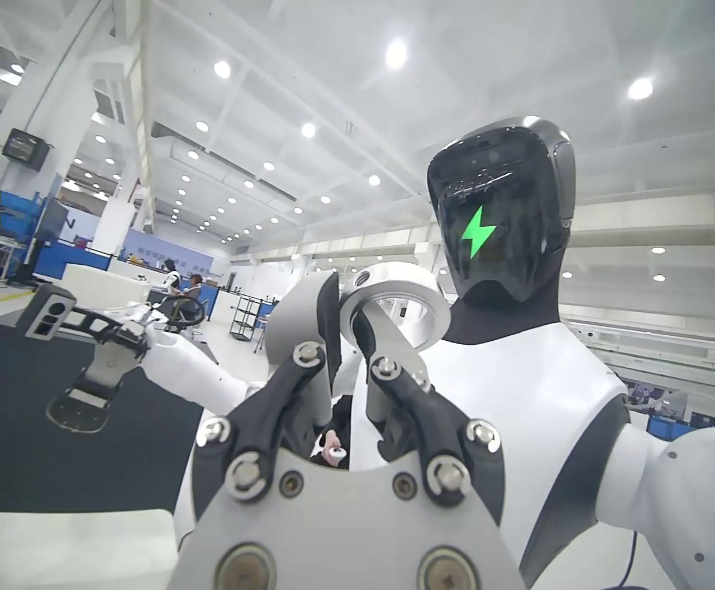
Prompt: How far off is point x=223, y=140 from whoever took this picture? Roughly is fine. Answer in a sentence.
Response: Relative to the camera, point x=223, y=140 sits at a depth of 4.9 m.

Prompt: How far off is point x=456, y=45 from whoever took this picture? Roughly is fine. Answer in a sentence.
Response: From the look of it, point x=456, y=45 is 2.5 m from the camera.

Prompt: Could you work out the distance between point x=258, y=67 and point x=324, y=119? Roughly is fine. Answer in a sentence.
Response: Point x=258, y=67 and point x=324, y=119 sit about 1.0 m from each other.

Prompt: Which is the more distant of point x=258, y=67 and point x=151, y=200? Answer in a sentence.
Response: In terms of distance to the camera, between point x=258, y=67 and point x=151, y=200 the larger belongs to point x=151, y=200.

